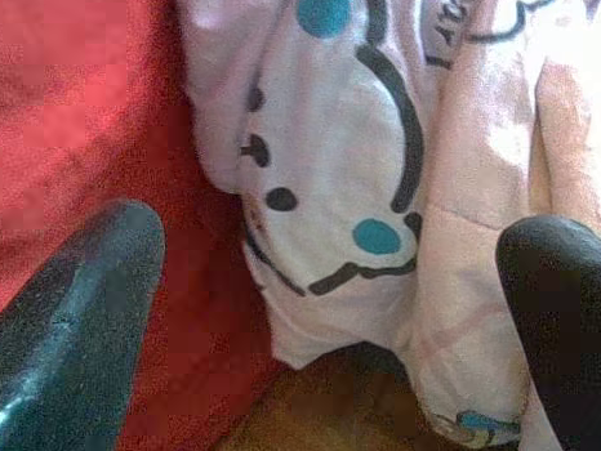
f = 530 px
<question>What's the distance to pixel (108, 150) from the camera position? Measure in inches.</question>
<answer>11.0 inches.</answer>
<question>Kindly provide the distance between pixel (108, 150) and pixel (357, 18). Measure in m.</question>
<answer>0.148 metres.</answer>
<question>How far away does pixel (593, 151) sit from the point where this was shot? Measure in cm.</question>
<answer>23.7 centimetres.</answer>
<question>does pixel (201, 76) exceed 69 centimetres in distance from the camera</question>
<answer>Nope.</answer>
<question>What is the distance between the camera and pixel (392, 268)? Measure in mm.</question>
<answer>323 millimetres.</answer>
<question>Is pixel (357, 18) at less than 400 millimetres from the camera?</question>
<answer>Yep.</answer>
